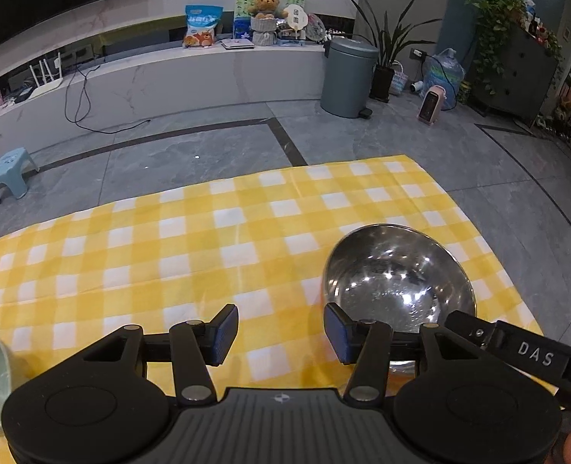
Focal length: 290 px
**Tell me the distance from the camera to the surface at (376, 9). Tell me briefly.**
The surface at (376, 9) sits about 1.31 m away.

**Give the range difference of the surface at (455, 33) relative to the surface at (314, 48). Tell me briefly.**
Looks like 0.23 m.

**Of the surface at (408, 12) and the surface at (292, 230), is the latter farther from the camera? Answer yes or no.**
No

